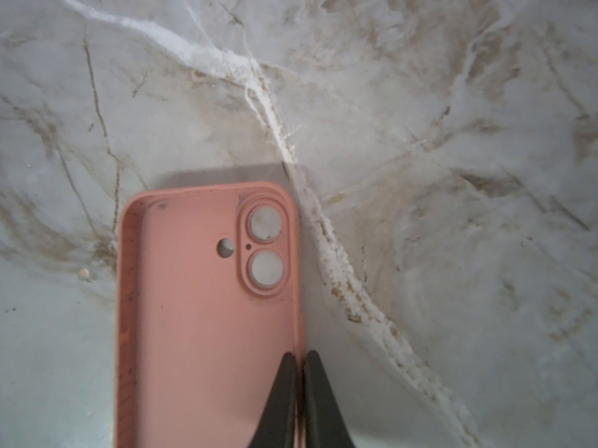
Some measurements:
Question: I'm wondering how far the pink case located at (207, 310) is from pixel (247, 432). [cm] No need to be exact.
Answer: 5

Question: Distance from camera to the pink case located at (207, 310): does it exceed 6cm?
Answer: Yes.

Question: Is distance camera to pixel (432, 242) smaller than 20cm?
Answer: Yes.

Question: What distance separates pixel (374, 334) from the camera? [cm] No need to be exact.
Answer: 10

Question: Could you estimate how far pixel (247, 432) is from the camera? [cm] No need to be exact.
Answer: 10

